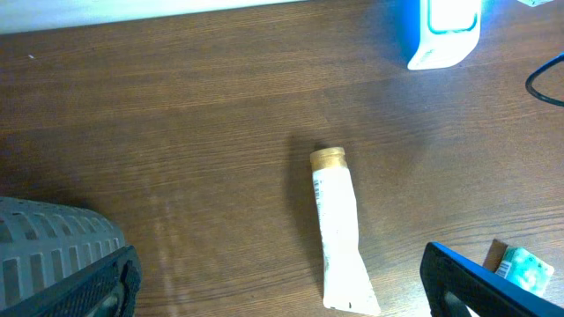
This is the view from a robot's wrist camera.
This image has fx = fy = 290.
Question: How far left/right must the TCP travel to sit in line with the tan cap at pixel (328, 158)? Roughly is fine.
Answer: That's 6 cm right.

Question: 40 cm forward along the gripper axis — would that still leave it short of the tan cap at pixel (328, 158)?
Answer: No

